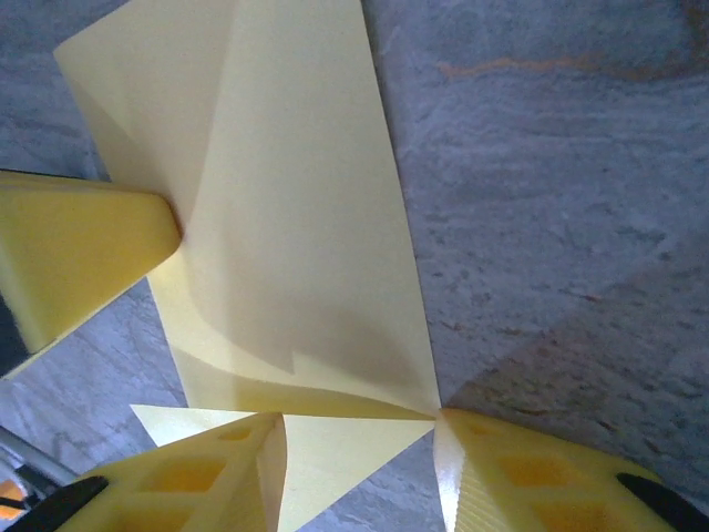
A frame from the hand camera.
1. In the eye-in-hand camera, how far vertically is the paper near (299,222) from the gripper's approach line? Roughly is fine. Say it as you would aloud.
Up by four centimetres.
